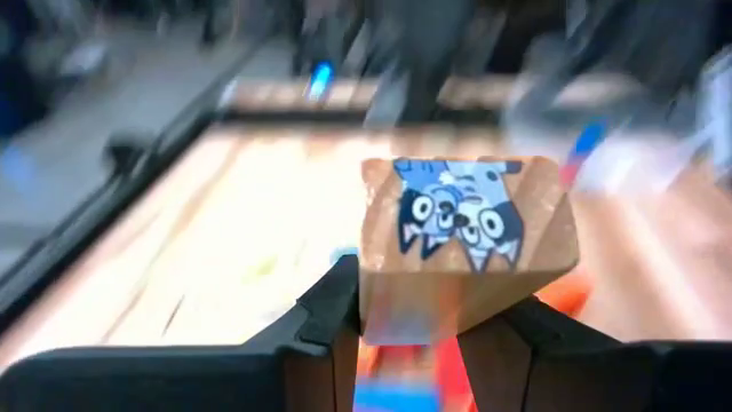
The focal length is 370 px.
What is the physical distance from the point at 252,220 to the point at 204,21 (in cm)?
450.9

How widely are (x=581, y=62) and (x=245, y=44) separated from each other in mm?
4252

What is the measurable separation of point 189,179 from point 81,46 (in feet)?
14.688

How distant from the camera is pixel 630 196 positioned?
42.9cm

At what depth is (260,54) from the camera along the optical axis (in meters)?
3.748

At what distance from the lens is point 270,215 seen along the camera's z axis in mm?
444

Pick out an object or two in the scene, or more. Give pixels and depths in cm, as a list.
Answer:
- tan block (468, 243): 4.7 cm

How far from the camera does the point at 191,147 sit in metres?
0.597

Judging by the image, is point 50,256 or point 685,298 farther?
point 50,256

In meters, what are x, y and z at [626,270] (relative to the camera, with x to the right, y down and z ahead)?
(0.241, 0.058, 0.345)

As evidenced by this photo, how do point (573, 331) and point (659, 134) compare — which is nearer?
point (573, 331)

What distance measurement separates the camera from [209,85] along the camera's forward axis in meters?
3.293

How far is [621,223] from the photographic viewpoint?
394 mm

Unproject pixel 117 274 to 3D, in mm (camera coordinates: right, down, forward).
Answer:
(-264, 68, 384)

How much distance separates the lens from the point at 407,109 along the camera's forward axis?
56.5cm

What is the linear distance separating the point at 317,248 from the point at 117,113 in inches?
132.09

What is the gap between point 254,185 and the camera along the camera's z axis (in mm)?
498

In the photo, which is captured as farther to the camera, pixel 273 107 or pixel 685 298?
pixel 273 107
